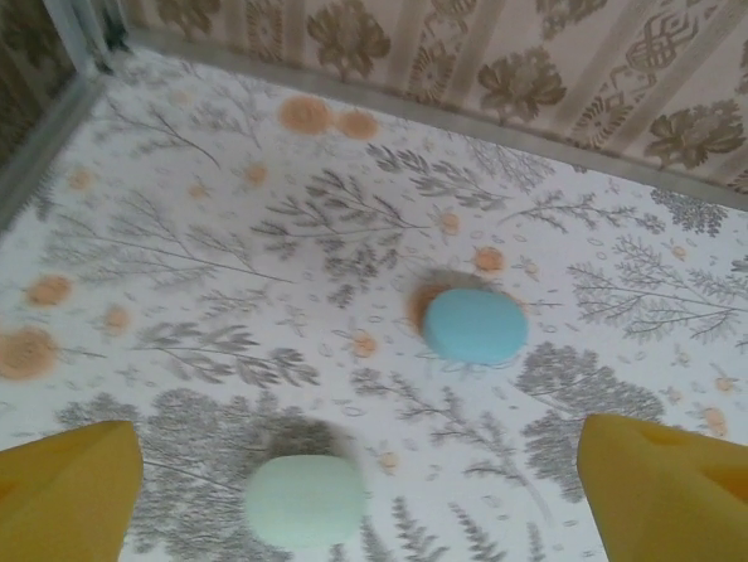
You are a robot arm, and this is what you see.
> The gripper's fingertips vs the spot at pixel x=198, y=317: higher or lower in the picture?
In the picture, the gripper's fingertips appear lower than the spot at pixel x=198, y=317.
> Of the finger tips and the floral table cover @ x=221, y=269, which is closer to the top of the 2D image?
The floral table cover @ x=221, y=269 is nearer the top of the 2D image than the finger tips.
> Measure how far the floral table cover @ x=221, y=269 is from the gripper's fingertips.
From the end effector fingertips to the floral table cover @ x=221, y=269 it is 23.3 cm.
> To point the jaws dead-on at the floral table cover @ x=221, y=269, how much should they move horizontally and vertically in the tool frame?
To center the floral table cover @ x=221, y=269 on the tool axis, the gripper moves 8.4 cm left and 6.8 cm down.
